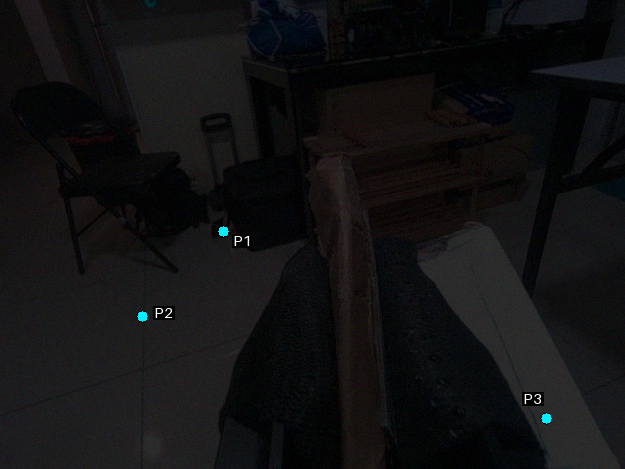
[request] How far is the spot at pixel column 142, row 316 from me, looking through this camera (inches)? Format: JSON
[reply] {"estimate_in": 51.3}
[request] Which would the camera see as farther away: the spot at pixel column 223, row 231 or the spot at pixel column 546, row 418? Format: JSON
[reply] {"estimate": "spot at pixel column 223, row 231"}
